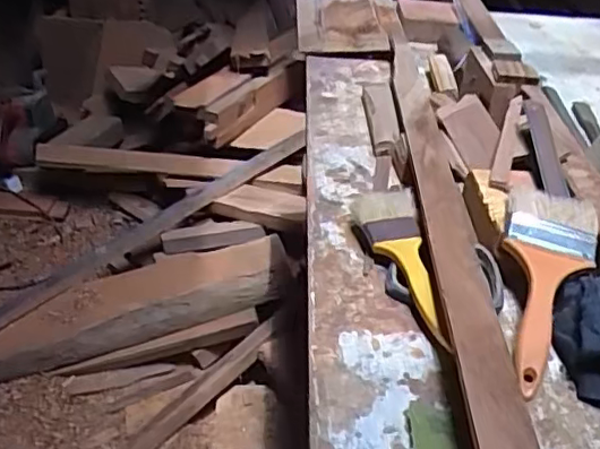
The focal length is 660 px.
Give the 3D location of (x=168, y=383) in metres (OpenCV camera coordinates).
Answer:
(-0.279, 0.337, 1.370)

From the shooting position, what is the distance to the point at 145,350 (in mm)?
1372

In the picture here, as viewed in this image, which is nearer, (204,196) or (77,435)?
(77,435)

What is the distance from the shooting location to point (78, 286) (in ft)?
4.740

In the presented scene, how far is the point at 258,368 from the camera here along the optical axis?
129.4cm

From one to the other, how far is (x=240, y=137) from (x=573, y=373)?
1548mm

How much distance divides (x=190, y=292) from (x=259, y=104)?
0.734 m

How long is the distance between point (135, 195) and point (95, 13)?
3.263 feet

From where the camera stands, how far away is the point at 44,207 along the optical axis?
192.8 centimetres

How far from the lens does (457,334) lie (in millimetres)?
435

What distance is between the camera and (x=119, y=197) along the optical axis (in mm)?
1860

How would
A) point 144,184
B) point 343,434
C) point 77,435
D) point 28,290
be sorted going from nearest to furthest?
point 343,434 → point 77,435 → point 28,290 → point 144,184

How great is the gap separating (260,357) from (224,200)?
47.1 cm

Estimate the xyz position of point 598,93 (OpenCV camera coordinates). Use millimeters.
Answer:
(396, -174, 891)

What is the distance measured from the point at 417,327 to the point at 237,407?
0.880m

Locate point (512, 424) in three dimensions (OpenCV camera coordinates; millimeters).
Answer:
(120, 114, 373)

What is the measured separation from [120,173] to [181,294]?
21.73 inches

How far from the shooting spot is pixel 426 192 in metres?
0.569

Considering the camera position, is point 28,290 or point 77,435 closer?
point 77,435

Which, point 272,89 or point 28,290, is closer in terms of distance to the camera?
point 28,290

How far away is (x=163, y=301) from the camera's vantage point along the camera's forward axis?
54.98 inches

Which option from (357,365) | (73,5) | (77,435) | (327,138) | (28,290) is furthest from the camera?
(73,5)

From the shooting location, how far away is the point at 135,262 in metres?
1.572
